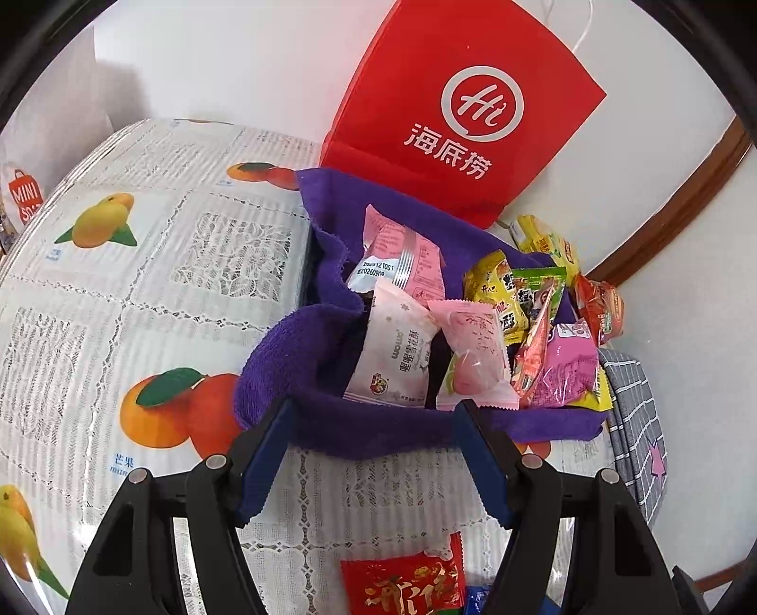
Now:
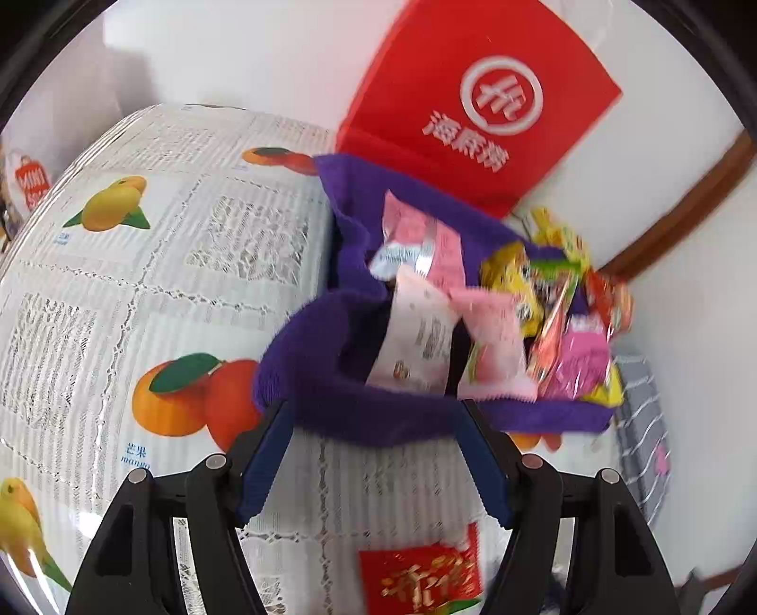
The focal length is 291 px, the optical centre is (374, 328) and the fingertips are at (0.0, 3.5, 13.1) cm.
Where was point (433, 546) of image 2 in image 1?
[416, 556]
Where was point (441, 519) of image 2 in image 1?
[424, 530]
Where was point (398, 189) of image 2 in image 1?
[379, 202]
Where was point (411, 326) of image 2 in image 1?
[388, 339]
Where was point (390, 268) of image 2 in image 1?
[367, 282]
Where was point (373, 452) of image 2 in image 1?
[353, 464]
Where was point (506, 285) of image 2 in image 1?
[488, 294]
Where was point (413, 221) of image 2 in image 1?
[392, 234]
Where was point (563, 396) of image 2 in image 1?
[551, 402]
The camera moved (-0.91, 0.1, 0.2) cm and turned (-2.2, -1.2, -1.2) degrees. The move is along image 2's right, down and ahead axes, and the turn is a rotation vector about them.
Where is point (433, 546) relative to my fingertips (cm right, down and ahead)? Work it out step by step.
Same point in image 1: (416, 556)
Lens distortion: too large to triangulate
Depth ≈ 12.4 cm
Right of the camera ≈ 3.3 cm
Down from the camera ≈ 12.0 cm
Offset = (right, down, depth) − fingertips = (3.3, 12.0, 12.4) − (0.0, 3.5, 13.1) = (3.3, 8.5, -0.7) cm
Is that point where the fingertips would close? no
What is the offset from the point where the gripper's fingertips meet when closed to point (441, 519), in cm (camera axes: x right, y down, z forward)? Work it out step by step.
Same point in image 1: (424, 530)
Lens distortion: too large to triangulate
Depth ≈ 14.3 cm
Right of the camera ≈ 4.0 cm
Down from the camera ≈ 11.4 cm
Offset = (right, down, depth) − fingertips = (4.0, 11.4, 14.3) − (0.0, 3.5, 13.1) = (4.0, 7.9, 1.2) cm
Is that point where the fingertips would close? no
